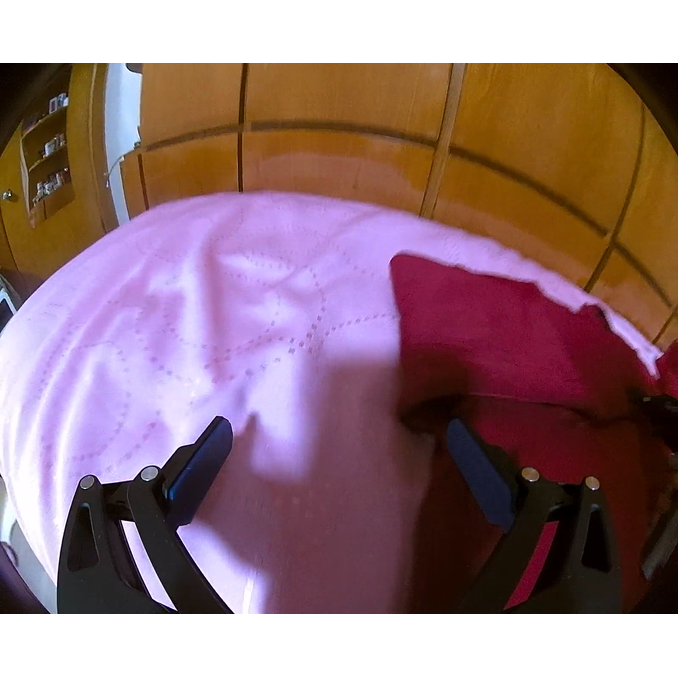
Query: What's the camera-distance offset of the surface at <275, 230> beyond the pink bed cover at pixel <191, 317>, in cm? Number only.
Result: 10.8
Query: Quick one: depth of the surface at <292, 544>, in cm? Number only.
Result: 8.9
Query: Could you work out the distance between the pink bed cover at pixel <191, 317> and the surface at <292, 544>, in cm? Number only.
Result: 15.7
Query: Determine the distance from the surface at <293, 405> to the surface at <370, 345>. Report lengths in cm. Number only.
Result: 6.7
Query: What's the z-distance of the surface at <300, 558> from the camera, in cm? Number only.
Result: 8.6
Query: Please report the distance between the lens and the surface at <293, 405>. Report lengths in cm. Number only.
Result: 13.6
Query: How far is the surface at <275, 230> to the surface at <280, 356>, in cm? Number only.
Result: 18.7
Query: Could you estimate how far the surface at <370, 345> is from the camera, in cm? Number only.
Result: 17.4
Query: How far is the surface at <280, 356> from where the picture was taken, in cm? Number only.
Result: 15.7
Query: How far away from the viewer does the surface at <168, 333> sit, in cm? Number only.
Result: 15.5
